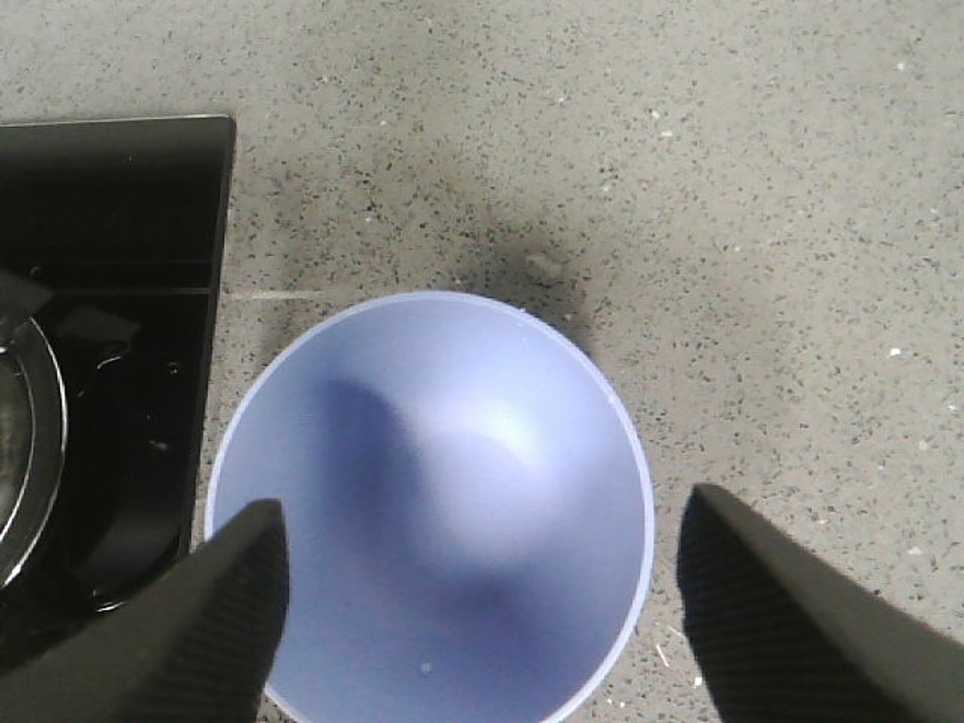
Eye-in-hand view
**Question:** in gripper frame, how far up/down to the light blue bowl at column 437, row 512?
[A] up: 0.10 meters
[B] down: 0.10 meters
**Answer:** [B]

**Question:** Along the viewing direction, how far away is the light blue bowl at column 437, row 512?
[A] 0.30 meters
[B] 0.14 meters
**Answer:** [A]

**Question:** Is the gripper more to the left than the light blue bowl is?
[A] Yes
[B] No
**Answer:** [B]

